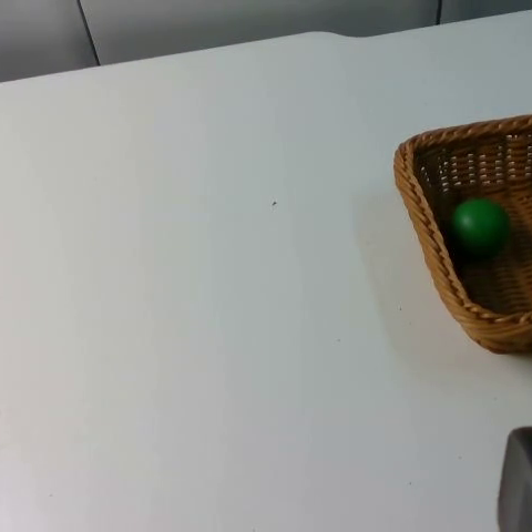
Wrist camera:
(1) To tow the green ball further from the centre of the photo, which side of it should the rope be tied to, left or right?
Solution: right
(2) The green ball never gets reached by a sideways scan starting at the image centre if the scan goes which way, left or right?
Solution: left
